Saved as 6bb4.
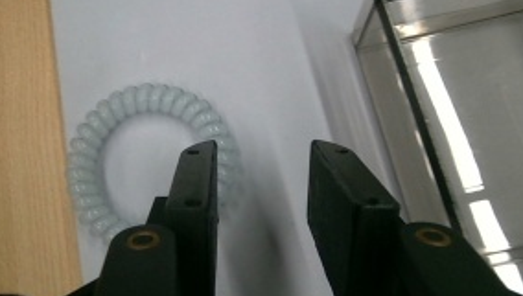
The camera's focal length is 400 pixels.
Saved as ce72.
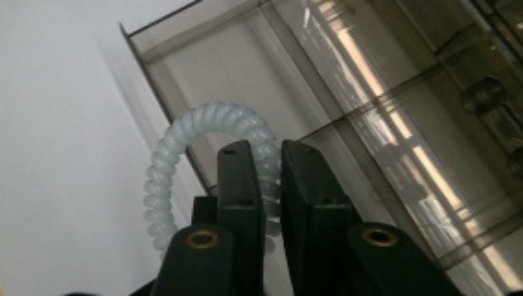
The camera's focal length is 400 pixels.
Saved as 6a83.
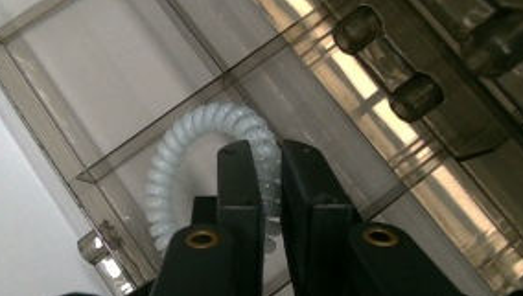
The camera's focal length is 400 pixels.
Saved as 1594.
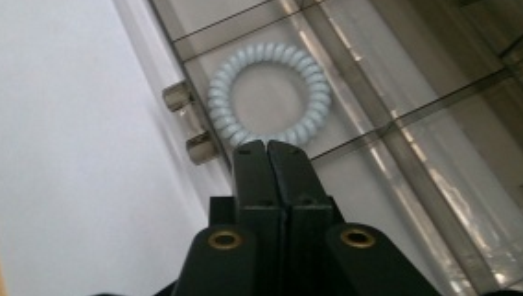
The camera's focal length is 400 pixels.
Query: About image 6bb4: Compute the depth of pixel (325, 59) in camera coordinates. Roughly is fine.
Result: 0.13 metres
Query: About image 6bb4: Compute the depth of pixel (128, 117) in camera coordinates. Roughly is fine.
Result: 0.13 metres
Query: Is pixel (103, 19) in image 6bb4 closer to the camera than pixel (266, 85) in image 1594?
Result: yes
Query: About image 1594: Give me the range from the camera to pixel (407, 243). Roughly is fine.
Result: 0.16 metres
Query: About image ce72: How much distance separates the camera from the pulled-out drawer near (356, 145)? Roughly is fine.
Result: 0.19 metres
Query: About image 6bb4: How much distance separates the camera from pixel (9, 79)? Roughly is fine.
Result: 0.15 metres
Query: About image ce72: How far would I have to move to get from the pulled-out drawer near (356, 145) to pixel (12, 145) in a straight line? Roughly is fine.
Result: 0.16 metres
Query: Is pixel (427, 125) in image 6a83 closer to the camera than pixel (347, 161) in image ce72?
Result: yes
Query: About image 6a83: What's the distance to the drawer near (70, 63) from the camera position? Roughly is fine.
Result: 0.16 metres
